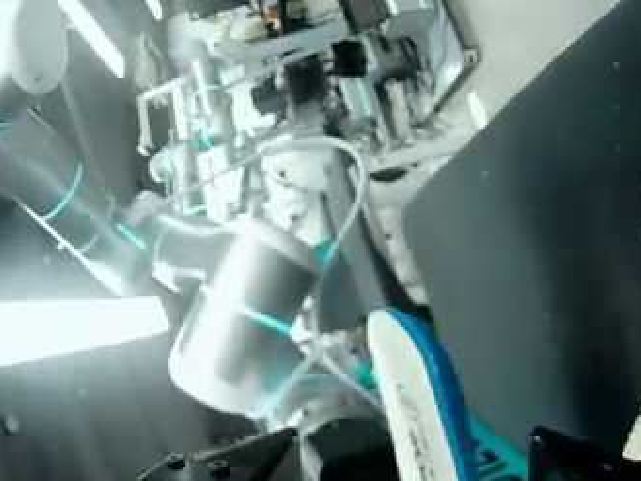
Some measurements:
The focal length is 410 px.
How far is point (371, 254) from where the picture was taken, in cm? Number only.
130.2
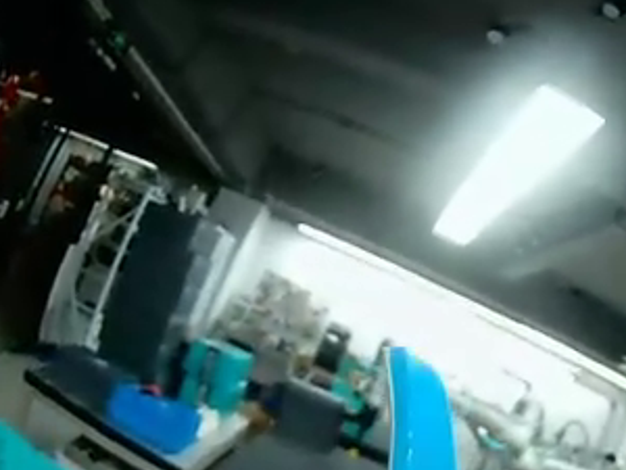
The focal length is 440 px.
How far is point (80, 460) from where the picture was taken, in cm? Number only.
142.1
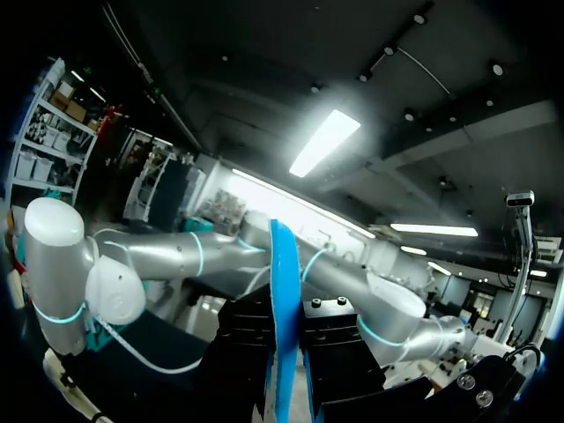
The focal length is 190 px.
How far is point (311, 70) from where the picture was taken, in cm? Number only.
188.2
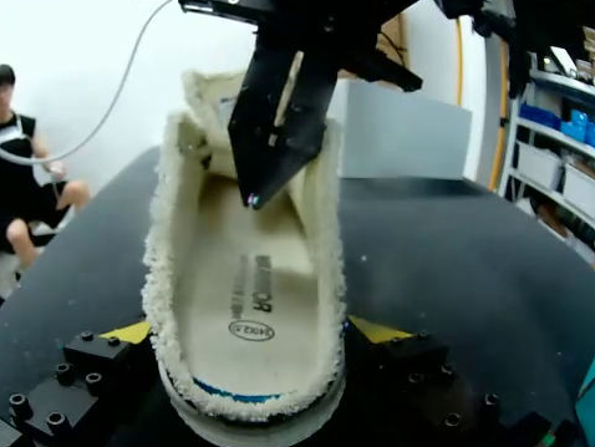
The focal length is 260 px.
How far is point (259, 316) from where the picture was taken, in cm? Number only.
10.4
